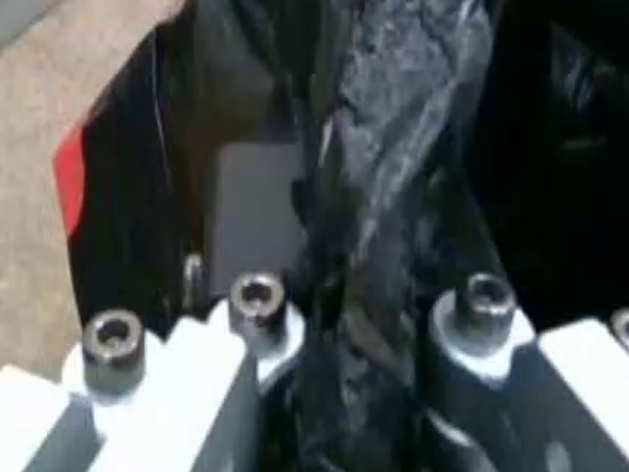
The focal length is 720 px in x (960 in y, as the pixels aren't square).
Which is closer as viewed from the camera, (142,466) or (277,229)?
(142,466)

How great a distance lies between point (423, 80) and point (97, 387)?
5.5cm

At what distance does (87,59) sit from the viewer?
656mm

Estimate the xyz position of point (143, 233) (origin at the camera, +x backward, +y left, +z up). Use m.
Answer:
(-0.146, 0.035, 0.001)

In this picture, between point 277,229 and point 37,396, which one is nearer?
point 37,396

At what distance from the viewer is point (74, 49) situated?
25.80 inches

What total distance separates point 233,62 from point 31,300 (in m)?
0.40

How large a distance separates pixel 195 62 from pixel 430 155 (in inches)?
2.23

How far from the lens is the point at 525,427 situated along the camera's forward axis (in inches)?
3.61

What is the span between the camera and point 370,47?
10.4 cm

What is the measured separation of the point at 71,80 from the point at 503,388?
599mm

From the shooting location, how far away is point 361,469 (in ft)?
0.31

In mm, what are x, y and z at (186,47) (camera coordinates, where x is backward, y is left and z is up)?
(-142, 26, 28)

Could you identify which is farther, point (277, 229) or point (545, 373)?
point (277, 229)

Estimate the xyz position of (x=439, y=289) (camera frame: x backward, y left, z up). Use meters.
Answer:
(-0.104, -0.018, -0.005)

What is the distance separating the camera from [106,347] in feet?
0.29

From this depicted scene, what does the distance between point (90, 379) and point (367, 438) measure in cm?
3.5

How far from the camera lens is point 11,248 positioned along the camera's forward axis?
50.6 centimetres

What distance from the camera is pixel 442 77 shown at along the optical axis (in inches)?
4.14

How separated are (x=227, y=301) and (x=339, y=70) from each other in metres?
0.03

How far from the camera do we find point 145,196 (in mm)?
147
